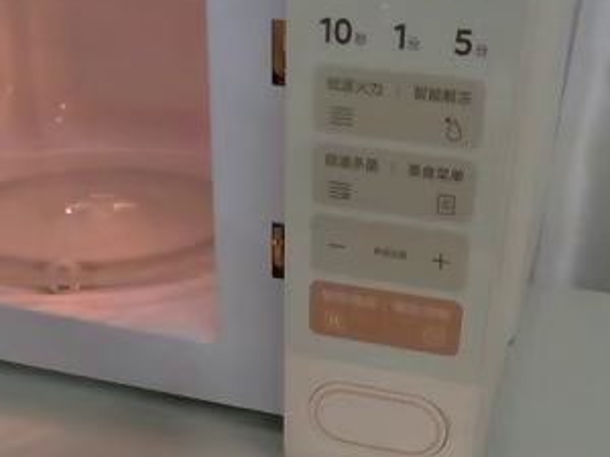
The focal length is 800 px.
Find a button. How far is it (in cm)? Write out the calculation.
Location: (375, 425)
Edges: (310, 406), (448, 433)
Size in pixels = sqrt((448 - 310)^2 + (433 - 406)^2) = 141 px
True size: about 5.8 cm
Depth = focal length * true size / size in pixels = 800 * 5.8 / 141 = 32.9 cm
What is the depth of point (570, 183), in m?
0.622
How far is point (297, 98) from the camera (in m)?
0.277
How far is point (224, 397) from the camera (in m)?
0.345
